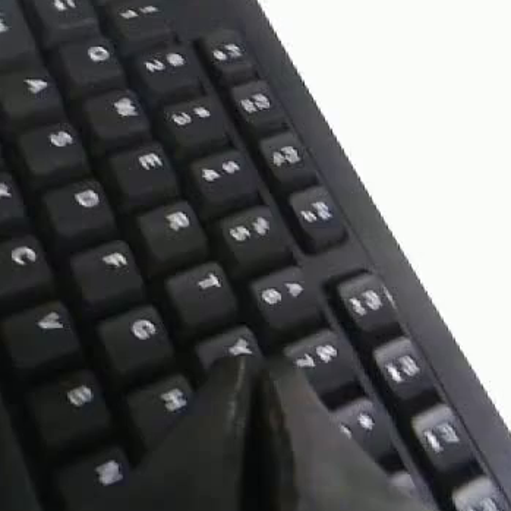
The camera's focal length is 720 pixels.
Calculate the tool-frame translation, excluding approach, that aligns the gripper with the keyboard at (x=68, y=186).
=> It's 4.5 centimetres to the left and 2.4 centimetres up.
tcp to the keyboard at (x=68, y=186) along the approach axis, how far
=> About 7.6 centimetres, forward only.
